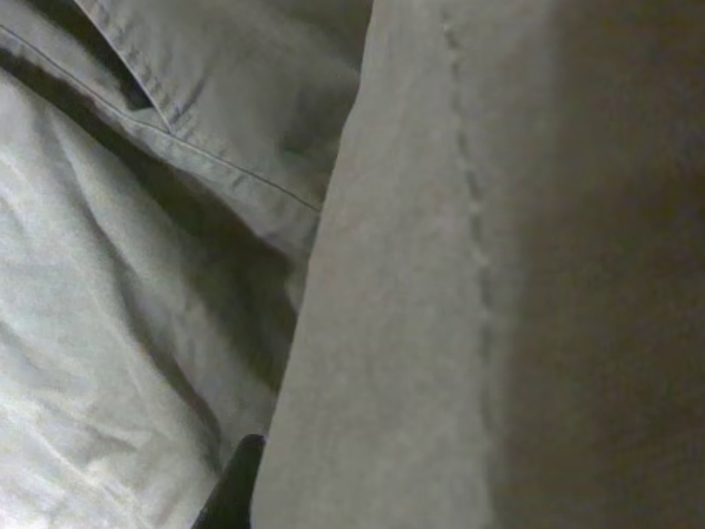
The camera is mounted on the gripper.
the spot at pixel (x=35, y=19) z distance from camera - 7.4 in
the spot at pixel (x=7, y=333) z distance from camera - 7.5 in
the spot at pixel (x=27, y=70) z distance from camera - 7.6 in
